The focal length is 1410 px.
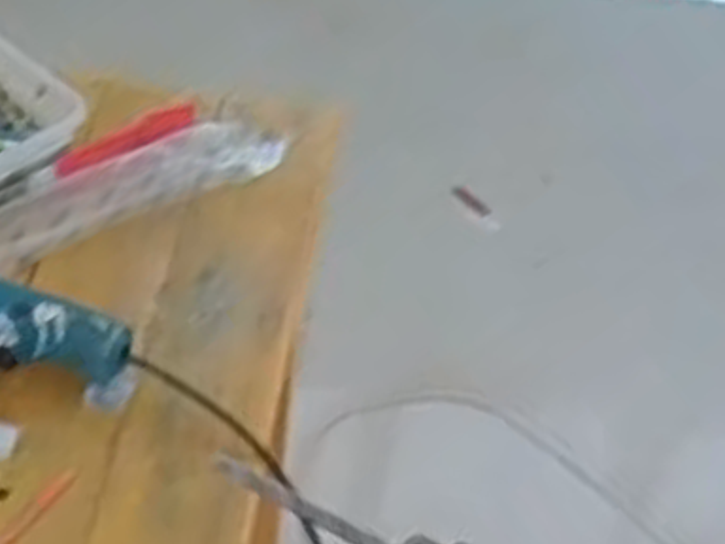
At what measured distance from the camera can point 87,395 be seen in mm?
916

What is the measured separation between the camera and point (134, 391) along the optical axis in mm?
918

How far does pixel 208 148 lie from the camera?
1.093 meters

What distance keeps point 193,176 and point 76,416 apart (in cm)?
23.3

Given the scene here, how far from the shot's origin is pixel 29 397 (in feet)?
2.997

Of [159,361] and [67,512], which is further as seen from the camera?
[159,361]

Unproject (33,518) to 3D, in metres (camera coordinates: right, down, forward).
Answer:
(-0.200, 0.150, 0.848)

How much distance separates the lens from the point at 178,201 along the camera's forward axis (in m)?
1.046

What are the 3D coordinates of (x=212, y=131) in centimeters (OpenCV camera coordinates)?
(-11.9, -11.1, 110.8)

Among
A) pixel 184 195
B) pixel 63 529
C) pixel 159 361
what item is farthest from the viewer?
pixel 184 195

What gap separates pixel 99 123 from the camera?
3.837 ft

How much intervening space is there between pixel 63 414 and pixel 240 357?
12.8 centimetres

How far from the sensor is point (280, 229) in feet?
3.488

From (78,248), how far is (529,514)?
104.5cm

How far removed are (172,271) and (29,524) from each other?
24.7 centimetres

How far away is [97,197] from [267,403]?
218 millimetres

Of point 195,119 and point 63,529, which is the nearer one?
point 63,529

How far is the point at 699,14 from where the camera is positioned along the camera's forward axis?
276.8cm

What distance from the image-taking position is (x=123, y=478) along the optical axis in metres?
0.873

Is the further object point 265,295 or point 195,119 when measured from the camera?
point 195,119

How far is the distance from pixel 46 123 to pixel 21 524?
0.362 meters

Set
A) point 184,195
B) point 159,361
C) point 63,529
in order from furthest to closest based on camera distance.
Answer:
point 184,195 > point 159,361 > point 63,529

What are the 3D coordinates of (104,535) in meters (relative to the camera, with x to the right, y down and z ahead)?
(-0.156, 0.159, 0.845)
